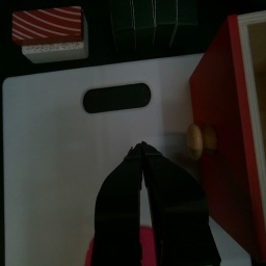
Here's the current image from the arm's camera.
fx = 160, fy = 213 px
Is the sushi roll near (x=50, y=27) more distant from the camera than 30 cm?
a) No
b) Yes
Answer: a
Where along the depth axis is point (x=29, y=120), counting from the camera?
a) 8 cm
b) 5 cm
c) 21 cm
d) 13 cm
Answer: c
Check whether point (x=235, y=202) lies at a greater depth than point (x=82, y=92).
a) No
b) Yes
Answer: a
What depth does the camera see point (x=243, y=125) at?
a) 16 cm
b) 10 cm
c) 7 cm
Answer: b
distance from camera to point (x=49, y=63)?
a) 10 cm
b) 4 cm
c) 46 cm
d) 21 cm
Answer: d
